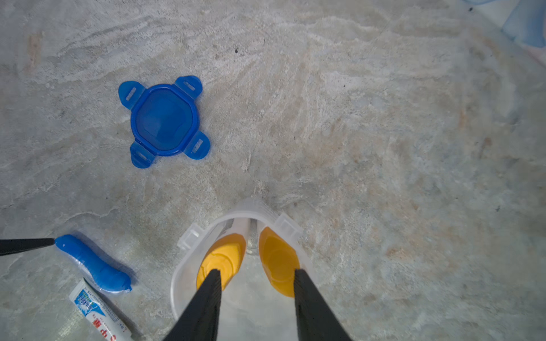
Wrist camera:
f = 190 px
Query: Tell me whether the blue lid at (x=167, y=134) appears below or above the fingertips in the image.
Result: Above.
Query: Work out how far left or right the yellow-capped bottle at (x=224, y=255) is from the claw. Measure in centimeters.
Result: 2.4 cm left.
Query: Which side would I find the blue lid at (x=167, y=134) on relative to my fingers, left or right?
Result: Left.
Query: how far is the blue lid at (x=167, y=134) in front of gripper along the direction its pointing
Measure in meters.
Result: 0.175 m.
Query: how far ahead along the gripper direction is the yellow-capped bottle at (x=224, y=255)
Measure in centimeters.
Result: 2.6 cm.
